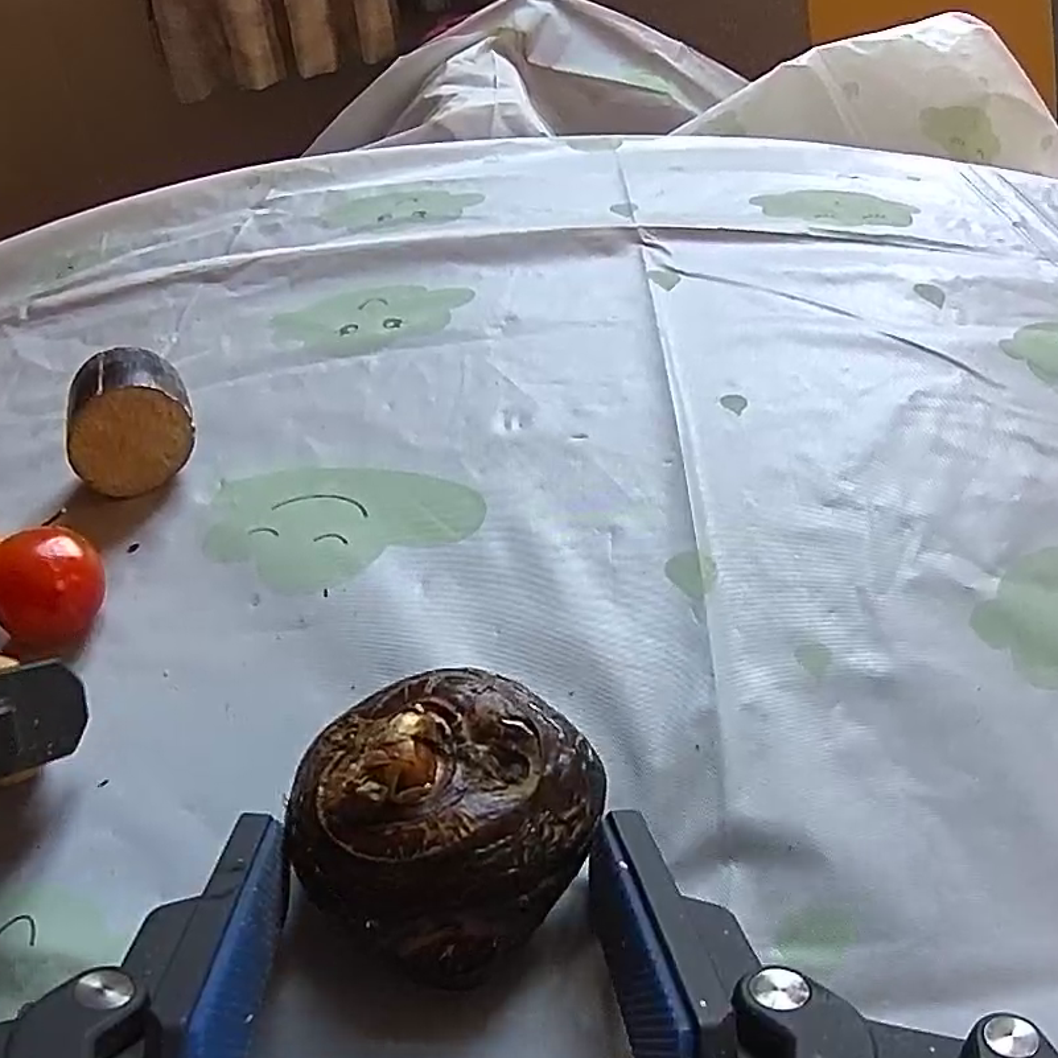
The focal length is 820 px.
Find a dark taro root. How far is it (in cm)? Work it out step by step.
Pixel: (445, 810)
Endpoints: (352, 928), (533, 693)
Span in pixels = sqrt((533 - 352)^2 + (928 - 693)^2) = 297 px
Physical span ≈ 4.2 cm
Distance = focal length * physical span / span in pixels = 820 * 4.2 / 297 = 11.6 cm
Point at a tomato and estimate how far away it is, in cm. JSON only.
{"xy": [42, 577], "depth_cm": 16.7}
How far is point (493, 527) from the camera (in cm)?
17.9
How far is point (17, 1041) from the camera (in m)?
0.066
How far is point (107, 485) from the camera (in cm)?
20.7
